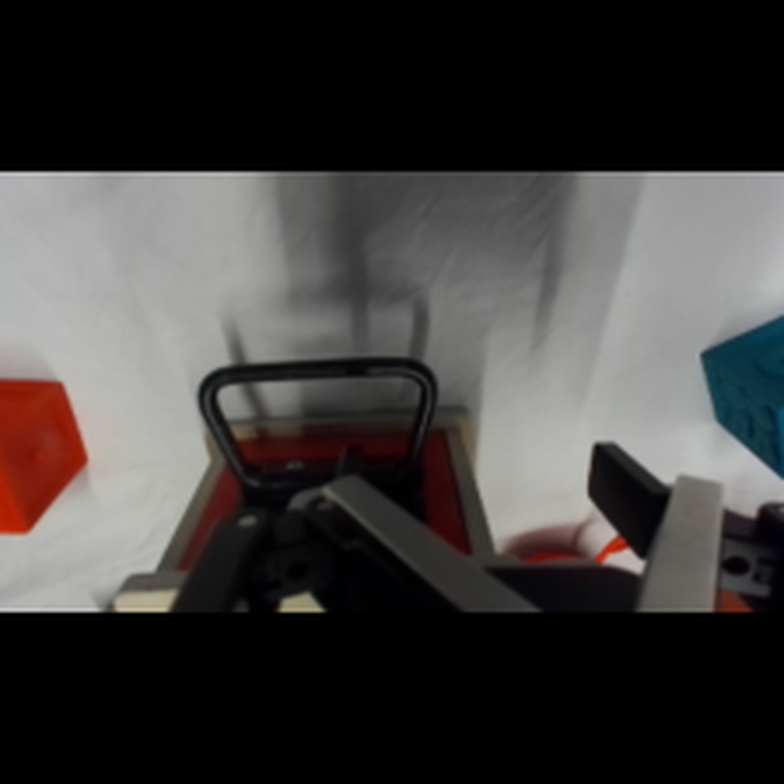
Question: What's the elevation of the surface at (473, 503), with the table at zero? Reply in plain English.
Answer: Relative to the table, the height of the surface at (473, 503) is 0.070 m.

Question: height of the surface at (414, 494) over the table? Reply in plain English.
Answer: The surface at (414, 494) is 0.063 m above the table.

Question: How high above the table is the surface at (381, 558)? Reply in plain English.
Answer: Relative to the table, the height of the surface at (381, 558) is 0.151 m.

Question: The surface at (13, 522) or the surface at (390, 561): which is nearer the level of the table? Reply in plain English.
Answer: Of the surface at (13, 522) and the surface at (390, 561), the surface at (13, 522) is lower.

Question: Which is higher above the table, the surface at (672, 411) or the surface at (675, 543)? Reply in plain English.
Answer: The one that's higher is the surface at (675, 543).

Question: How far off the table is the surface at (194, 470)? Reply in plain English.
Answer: Measured up from the table, the surface at (194, 470) is at 0.000 m.

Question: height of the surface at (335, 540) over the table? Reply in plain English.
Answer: Relative to the table, the height of the surface at (335, 540) is 0.142 m.

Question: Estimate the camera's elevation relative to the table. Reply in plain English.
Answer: The camera is 0.210 m above the table.

